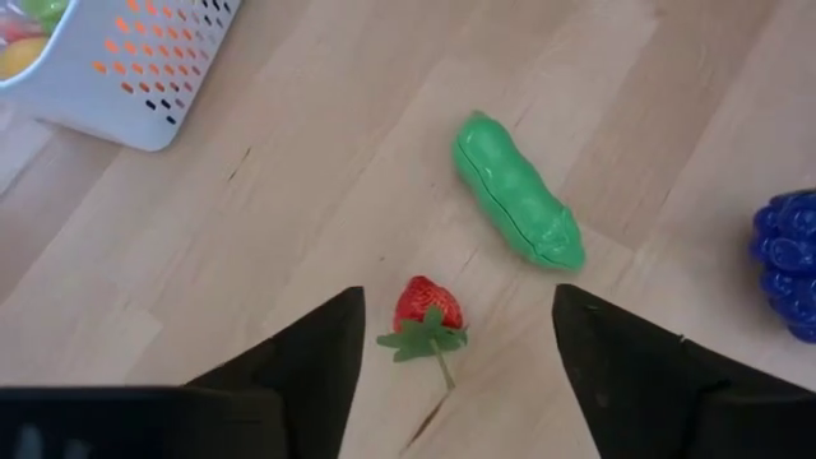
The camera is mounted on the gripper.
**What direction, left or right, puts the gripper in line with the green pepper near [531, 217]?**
right

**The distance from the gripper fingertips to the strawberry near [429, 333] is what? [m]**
~0.067 m

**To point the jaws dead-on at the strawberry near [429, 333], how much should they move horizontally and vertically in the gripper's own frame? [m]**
left 0.003 m / down 0.043 m

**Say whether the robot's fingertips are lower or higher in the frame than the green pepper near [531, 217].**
lower

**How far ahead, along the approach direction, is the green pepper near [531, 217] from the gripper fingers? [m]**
~0.077 m

